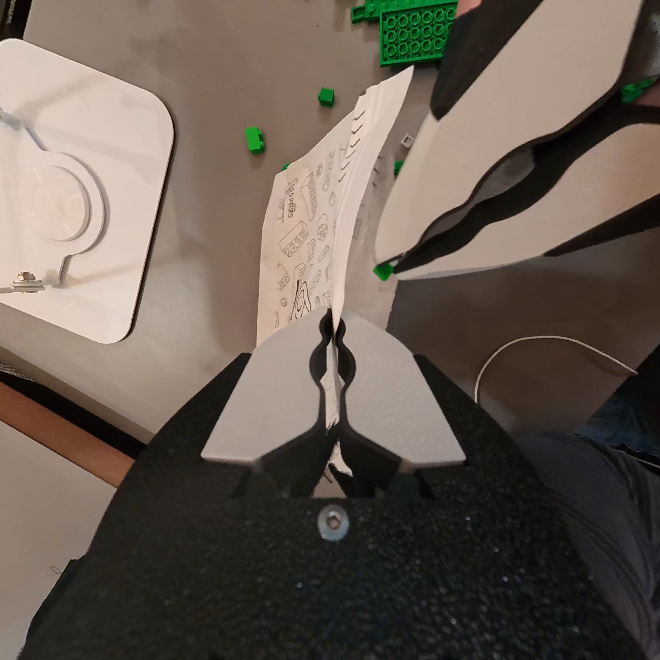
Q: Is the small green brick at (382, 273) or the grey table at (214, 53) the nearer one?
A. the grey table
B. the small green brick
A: B
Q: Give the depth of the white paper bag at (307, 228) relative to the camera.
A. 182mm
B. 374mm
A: A
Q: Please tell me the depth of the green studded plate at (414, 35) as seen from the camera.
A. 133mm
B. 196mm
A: B
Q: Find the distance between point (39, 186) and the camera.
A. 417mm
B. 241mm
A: B
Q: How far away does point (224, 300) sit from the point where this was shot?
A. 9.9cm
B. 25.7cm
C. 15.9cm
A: B
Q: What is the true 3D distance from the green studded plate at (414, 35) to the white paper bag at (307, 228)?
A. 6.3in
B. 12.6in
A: A
